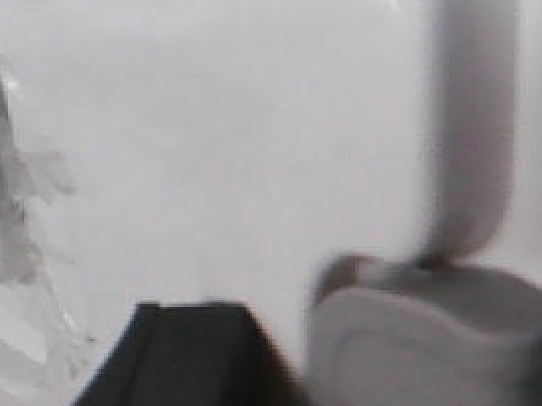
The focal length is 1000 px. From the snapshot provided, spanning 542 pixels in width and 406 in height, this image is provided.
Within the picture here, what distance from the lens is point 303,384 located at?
0.108 meters

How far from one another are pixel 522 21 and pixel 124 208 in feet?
0.183

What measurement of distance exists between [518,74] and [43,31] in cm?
5.8

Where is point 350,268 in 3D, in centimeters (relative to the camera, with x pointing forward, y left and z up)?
(9.9, -0.8, -0.6)

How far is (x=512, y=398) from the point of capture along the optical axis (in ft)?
0.273

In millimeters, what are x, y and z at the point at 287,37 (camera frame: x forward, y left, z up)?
(97, -1, 16)

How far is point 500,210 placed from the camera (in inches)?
3.62

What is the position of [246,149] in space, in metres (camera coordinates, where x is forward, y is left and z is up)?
(0.109, 0.003, 0.006)

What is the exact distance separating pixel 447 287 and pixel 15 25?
64mm

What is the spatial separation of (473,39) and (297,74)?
20mm

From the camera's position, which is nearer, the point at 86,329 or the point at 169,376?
the point at 169,376

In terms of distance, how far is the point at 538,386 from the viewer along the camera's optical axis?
8.3 cm

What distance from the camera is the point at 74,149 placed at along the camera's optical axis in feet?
0.412

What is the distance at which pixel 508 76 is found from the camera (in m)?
0.087

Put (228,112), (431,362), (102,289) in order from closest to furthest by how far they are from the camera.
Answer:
(431,362) → (228,112) → (102,289)

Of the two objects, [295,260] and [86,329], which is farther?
[86,329]

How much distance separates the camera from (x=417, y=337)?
0.290 feet

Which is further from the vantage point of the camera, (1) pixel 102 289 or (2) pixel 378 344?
(1) pixel 102 289

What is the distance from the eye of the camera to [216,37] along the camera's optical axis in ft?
0.347

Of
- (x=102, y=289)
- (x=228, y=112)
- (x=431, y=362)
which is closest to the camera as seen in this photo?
(x=431, y=362)

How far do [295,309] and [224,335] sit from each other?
0.036 ft

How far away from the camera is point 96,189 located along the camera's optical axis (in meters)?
0.126
